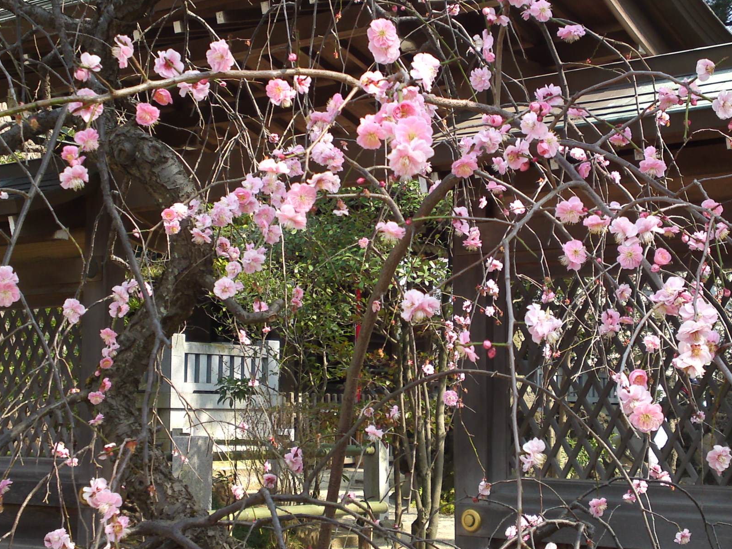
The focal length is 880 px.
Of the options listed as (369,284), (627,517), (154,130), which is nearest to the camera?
(627,517)

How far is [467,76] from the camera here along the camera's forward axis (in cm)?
282

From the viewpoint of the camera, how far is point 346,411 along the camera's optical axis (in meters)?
2.34

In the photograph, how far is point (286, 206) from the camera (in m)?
1.96

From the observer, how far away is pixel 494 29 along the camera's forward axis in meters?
4.07

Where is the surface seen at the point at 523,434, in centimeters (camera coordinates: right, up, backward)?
(73, -74, -403)

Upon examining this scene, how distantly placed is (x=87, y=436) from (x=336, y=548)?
4.13 meters

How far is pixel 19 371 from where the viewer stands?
5.32 m

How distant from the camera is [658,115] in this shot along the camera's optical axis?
2259 mm

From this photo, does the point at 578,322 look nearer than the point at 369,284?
Yes

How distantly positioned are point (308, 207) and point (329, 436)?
525cm

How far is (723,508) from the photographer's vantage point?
343 centimetres

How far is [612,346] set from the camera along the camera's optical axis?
3.70 m

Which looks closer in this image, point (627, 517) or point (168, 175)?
point (168, 175)

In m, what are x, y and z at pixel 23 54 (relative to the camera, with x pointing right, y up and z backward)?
(-1.10, 0.71, -2.90)

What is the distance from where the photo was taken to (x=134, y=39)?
3.70m

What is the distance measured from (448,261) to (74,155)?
125 inches

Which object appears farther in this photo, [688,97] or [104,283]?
[104,283]

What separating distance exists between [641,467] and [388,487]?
6113 mm

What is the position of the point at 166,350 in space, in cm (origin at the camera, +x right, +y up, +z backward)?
(-152, -58, -680)

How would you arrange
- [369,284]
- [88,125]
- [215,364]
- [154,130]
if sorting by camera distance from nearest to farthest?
[88,125] < [154,130] < [369,284] < [215,364]

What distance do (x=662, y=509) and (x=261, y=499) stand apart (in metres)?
2.30

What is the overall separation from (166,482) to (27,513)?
2826 mm
